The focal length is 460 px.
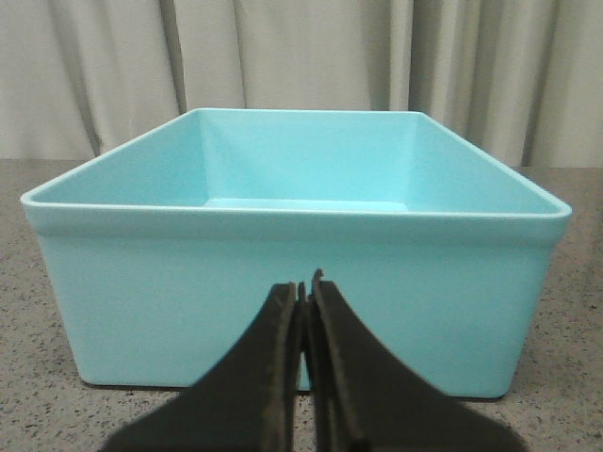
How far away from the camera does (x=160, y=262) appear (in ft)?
0.668

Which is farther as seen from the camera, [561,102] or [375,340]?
[561,102]

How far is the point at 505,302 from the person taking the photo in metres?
0.203

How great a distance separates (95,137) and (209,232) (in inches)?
22.86

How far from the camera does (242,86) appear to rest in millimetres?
660

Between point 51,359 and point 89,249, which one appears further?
point 51,359

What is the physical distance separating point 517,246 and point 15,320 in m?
0.292

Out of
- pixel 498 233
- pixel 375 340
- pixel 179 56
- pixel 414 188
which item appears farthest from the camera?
pixel 179 56

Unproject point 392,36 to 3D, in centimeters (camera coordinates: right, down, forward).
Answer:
(12.5, -23.4, 64.2)

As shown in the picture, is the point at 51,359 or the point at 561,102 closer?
the point at 51,359

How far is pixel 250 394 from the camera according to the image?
6.8cm

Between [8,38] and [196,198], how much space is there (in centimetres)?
40.1

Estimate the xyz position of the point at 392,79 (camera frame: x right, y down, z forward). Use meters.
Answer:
(0.129, -0.179, 0.661)

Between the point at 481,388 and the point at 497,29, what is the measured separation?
0.577 m

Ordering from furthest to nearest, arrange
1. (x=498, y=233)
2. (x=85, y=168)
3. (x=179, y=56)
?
(x=179, y=56) > (x=85, y=168) > (x=498, y=233)

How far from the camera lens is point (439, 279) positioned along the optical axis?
20.0cm

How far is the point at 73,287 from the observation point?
0.694 ft

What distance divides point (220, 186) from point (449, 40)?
1.261 feet

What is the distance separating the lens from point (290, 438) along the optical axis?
8.9 centimetres

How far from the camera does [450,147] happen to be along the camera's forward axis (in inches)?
14.14

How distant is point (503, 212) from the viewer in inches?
9.95

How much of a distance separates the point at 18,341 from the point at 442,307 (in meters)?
0.240

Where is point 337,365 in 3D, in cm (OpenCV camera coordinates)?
(0.6, 2.7, 7.7)
